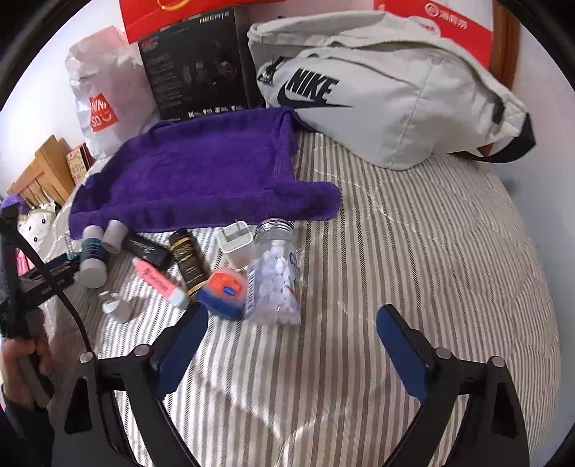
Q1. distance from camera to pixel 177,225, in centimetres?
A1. The camera is 20.7 centimetres from pixel 177,225.

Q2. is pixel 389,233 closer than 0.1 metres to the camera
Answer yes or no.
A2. no

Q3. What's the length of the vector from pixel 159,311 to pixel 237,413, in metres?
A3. Estimated: 0.109 metres.

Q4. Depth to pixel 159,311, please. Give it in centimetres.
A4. Roughly 16.4 centimetres from the viewpoint.

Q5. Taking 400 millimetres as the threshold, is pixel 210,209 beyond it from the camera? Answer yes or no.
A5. no

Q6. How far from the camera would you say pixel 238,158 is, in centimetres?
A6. Maybe 27.1 centimetres.

